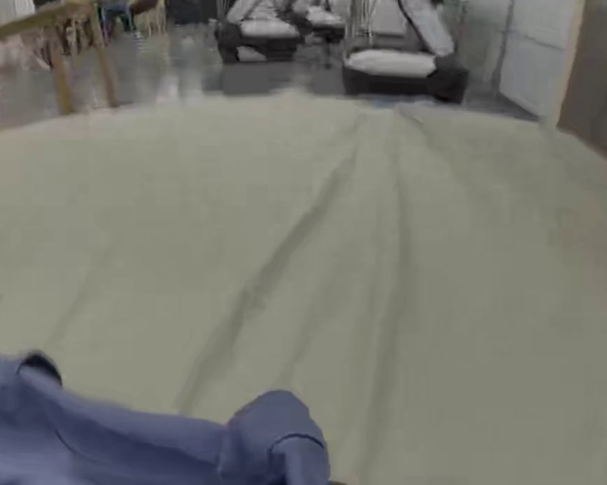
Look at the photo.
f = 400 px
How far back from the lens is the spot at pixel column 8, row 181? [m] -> Roughly 0.59 m.
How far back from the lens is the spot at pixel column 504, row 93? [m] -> Roughly 2.67 m.
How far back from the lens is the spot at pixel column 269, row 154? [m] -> Roughly 0.58 m.
